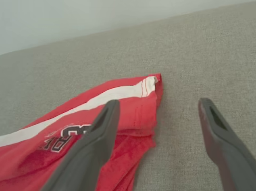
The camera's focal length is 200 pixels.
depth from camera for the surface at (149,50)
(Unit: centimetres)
~33.0 cm.

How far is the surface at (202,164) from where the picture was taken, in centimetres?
~18.5 cm.

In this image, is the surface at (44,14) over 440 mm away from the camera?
Yes.

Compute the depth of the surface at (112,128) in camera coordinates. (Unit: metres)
~0.097 m.

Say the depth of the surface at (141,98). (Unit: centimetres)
~21.6 cm.

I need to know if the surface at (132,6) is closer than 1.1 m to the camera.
Yes.

